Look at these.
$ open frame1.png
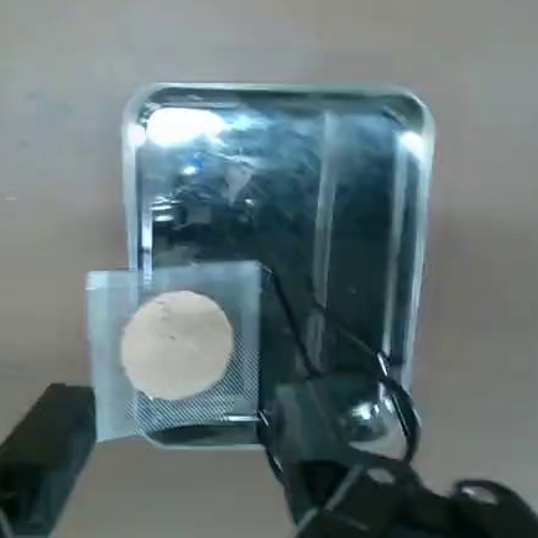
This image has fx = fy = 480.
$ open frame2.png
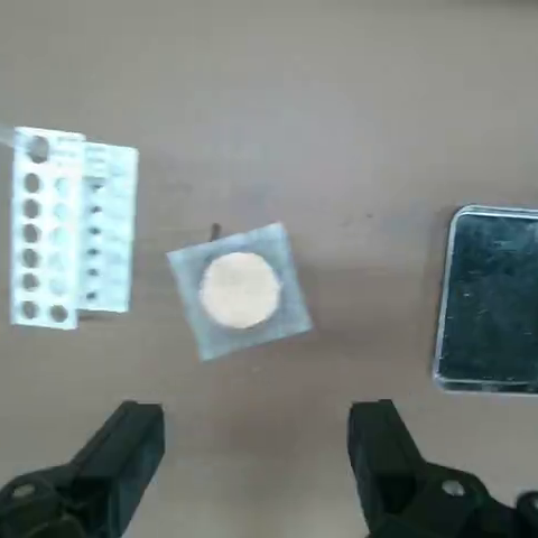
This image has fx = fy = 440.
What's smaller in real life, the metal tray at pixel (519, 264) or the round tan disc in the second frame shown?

The round tan disc.

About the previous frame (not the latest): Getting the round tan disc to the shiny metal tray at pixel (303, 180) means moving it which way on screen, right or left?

Right.

